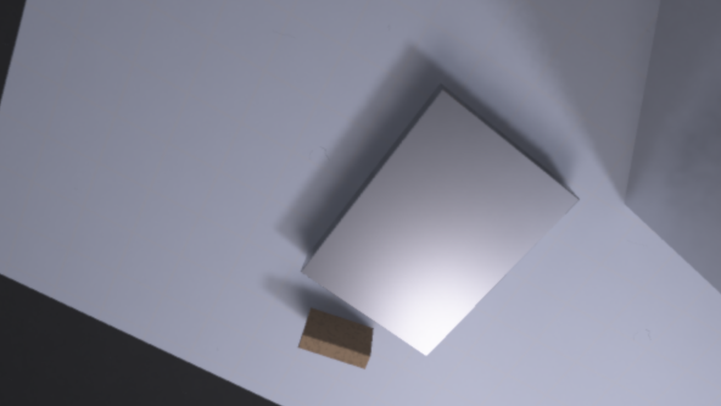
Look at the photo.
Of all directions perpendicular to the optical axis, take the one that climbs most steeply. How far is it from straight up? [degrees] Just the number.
70

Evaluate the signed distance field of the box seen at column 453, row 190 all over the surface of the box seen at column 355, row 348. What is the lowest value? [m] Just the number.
0.024

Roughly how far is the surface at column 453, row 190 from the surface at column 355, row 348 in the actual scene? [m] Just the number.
0.172

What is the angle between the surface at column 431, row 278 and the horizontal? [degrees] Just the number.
0

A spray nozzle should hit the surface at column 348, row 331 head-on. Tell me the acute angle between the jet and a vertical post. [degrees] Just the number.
90

